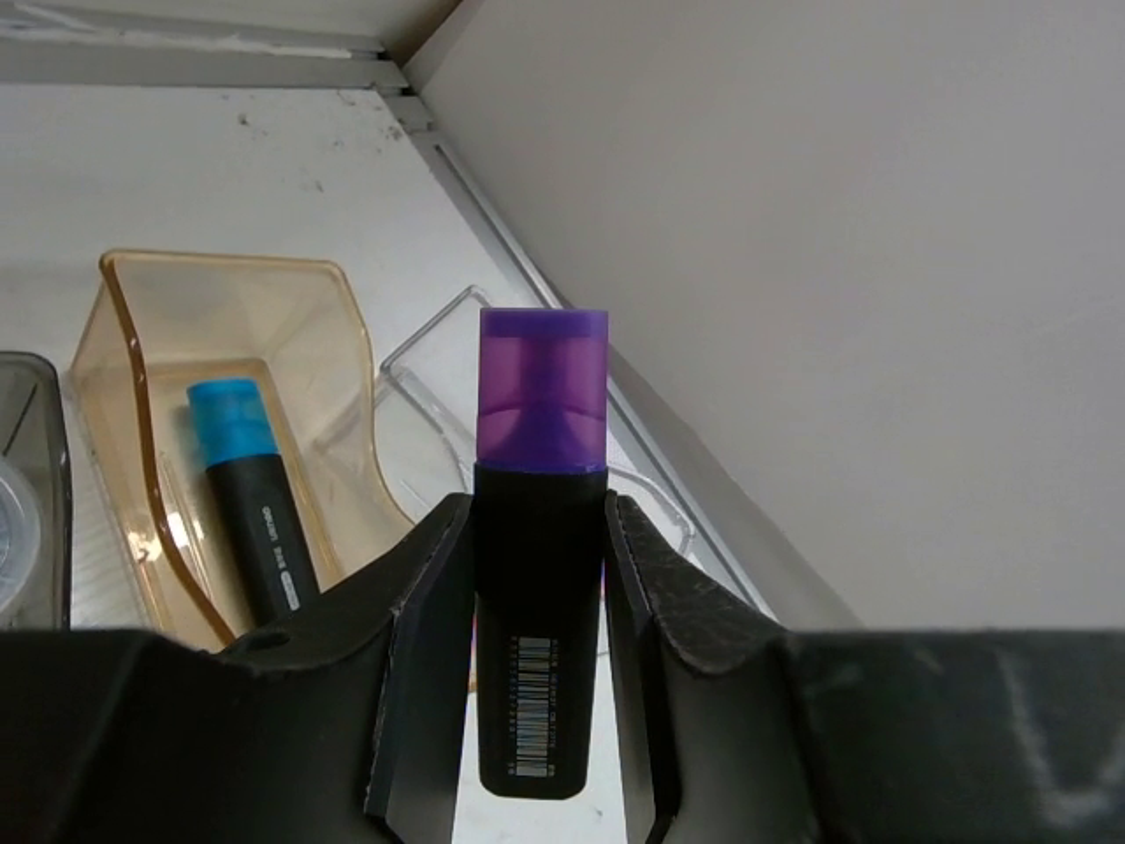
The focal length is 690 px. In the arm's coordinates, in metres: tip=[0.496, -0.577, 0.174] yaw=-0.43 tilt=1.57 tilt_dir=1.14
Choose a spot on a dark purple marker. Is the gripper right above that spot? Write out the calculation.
Dark purple marker: at (544, 422)
Spot straight below the gripper: (540, 506)
Error right in the image: about -0.014 m
Error up in the image: about 0.005 m
Image right, in the arm's axes = (cos(yaw), sin(yaw)) = (cos(-0.43), sin(-0.43)) = (0.909, -0.417)
Image up, in the arm's axes = (-sin(yaw), cos(yaw)) = (0.417, 0.909)
Move = error right * image right + error up * image up = -0.014 * (0.909, -0.417) + 0.005 * (0.417, 0.909) = (-0.011, 0.010) m
Target = tip + move = (0.496, -0.577) + (-0.011, 0.010) = (0.485, -0.567) m
Distance to move = sqrt((-0.011)^2 + 0.010^2) = 0.015 m
Lined up (within 0.02 m)? 0.015 < 0.02, so yes
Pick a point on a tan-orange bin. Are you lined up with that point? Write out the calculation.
Tan-orange bin: at (123, 378)
Spot straight below the gripper: (540, 506)
Error right in the image: about -0.079 m
Error up in the image: about 0.053 m
Image right, in the arm's axes = (cos(yaw), sin(yaw)) = (cos(-0.43), sin(-0.43)) = (0.909, -0.417)
Image up, in the arm's axes = (-sin(yaw), cos(yaw)) = (0.417, 0.909)
Move = error right * image right + error up * image up = -0.079 * (0.909, -0.417) + 0.053 * (0.417, 0.909) = (-0.050, 0.081) m
Target = tip + move = (0.496, -0.577) + (-0.050, 0.081) = (0.446, -0.496) m
Distance to move = sqrt((-0.050)^2 + 0.081^2) = 0.095 m
Lined up (within 0.02 m)? 0.095 >= 0.02, so no
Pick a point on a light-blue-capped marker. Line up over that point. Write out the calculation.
Light-blue-capped marker: at (246, 493)
Spot straight below the gripper: (540, 506)
Error right in the image: about -0.030 m
Error up in the image: about 0.052 m
Image right, in the arm's axes = (cos(yaw), sin(yaw)) = (cos(-0.43), sin(-0.43)) = (0.909, -0.417)
Image up, in the arm's axes = (-sin(yaw), cos(yaw)) = (0.417, 0.909)
Move = error right * image right + error up * image up = -0.030 * (0.909, -0.417) + 0.052 * (0.417, 0.909) = (-0.006, 0.060) m
Target = tip + move = (0.496, -0.577) + (-0.006, 0.060) = (0.490, -0.517) m
Distance to move = sqrt((-0.006)^2 + 0.060^2) = 0.060 m
Lined up already (within 0.02 m)? 0.060 >= 0.02, so no
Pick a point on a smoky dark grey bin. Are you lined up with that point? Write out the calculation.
Smoky dark grey bin: at (32, 458)
Spot straight below the gripper: (540, 506)
Error right in the image: about -0.088 m
Error up in the image: about 0.018 m
Image right, in the arm's axes = (cos(yaw), sin(yaw)) = (cos(-0.43), sin(-0.43)) = (0.909, -0.417)
Image up, in the arm's axes = (-sin(yaw), cos(yaw)) = (0.417, 0.909)
Move = error right * image right + error up * image up = -0.088 * (0.909, -0.417) + 0.018 * (0.417, 0.909) = (-0.072, 0.053) m
Target = tip + move = (0.496, -0.577) + (-0.072, 0.053) = (0.424, -0.524) m
Distance to move = sqrt((-0.072)^2 + 0.053^2) = 0.089 m
Lined up (within 0.02 m)? 0.089 >= 0.02, so no
